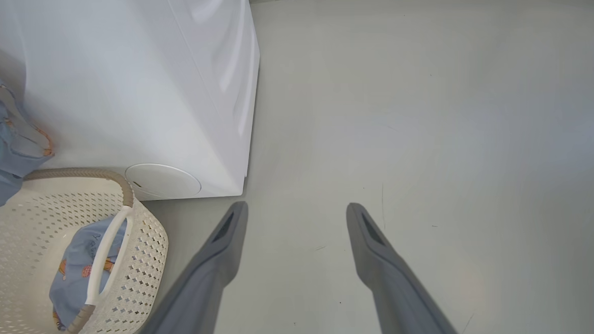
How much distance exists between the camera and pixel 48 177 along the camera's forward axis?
32.8 centimetres

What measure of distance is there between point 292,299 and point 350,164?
23.5 cm

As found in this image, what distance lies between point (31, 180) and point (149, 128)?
0.24m

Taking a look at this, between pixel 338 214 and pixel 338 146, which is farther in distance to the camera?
pixel 338 146

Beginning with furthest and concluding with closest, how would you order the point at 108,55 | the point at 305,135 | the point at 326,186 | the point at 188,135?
the point at 305,135
the point at 326,186
the point at 188,135
the point at 108,55

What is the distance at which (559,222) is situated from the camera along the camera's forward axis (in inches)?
13.66

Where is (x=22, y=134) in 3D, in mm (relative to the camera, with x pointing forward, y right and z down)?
(232, -282, -33)

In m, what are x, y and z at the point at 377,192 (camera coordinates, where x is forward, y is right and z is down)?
(0.405, 0.130, 0.042)

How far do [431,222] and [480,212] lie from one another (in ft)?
0.24

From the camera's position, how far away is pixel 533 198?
14.60 inches

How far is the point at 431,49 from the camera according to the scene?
1.910 ft

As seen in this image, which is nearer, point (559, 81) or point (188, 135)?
point (188, 135)

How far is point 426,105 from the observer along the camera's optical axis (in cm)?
49.2

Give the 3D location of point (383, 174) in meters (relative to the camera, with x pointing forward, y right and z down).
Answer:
(0.422, 0.144, 0.013)

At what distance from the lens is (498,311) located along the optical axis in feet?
0.98

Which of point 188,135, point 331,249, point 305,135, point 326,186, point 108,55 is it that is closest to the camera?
point 108,55

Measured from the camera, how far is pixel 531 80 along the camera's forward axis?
0.50m

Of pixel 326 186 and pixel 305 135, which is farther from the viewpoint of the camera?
pixel 305 135

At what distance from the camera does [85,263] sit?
1.148 ft

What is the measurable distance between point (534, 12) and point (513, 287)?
2.367ft

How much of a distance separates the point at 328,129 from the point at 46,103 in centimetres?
40.6

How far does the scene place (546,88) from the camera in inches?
19.01

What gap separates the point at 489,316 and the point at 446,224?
12.1 centimetres
